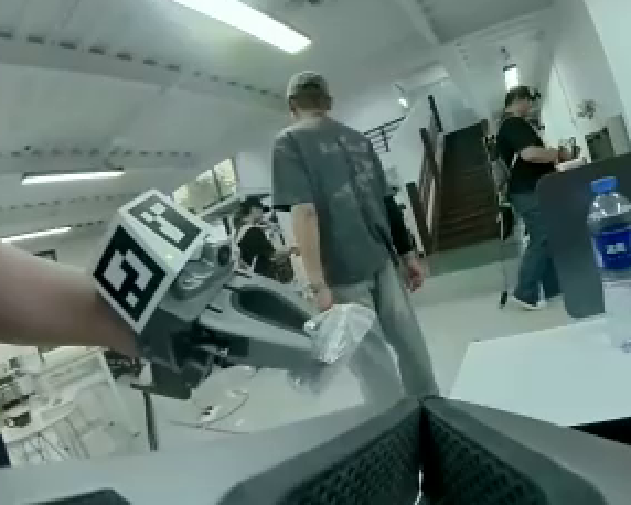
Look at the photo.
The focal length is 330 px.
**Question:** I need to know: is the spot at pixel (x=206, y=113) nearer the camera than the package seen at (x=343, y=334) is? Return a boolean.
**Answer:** false

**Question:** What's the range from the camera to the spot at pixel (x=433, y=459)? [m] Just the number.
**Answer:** 0.09

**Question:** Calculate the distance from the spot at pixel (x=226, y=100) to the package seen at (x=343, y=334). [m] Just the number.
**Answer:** 3.70

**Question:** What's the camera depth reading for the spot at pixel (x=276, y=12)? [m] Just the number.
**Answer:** 2.37

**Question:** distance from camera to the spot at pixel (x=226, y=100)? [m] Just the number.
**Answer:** 3.42

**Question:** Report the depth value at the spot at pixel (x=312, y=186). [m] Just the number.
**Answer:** 1.27

